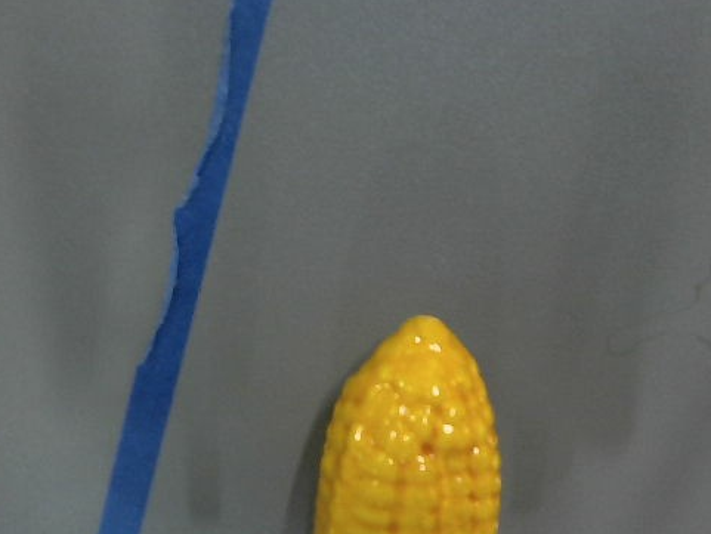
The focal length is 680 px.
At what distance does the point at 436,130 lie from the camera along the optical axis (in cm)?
15.8

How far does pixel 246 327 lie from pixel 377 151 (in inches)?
2.04

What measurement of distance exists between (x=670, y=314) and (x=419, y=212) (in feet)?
0.216

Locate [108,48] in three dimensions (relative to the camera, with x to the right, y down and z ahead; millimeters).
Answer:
(-55, -49, 149)

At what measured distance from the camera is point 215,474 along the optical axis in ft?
0.549

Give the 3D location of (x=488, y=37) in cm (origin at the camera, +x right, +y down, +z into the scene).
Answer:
(3.0, -5.1, 15.5)

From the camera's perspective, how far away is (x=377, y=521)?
5.39 inches

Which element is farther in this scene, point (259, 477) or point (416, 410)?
point (259, 477)

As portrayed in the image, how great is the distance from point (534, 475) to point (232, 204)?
10.0cm

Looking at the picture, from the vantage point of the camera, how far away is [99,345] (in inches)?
6.29

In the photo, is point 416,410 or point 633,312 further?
point 633,312

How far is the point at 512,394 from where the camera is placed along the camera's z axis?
170 millimetres

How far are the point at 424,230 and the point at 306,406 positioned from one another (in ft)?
0.168

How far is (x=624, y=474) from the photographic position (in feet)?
0.575

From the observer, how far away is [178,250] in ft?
0.517

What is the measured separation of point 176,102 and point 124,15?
0.022 m

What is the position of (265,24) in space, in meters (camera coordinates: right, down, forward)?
(-0.020, -0.054, 0.151)

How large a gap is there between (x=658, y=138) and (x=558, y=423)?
0.072 meters

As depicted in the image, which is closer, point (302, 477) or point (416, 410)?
point (416, 410)

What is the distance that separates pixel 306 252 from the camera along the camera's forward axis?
0.525 ft

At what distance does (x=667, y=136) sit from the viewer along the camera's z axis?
16.2 cm
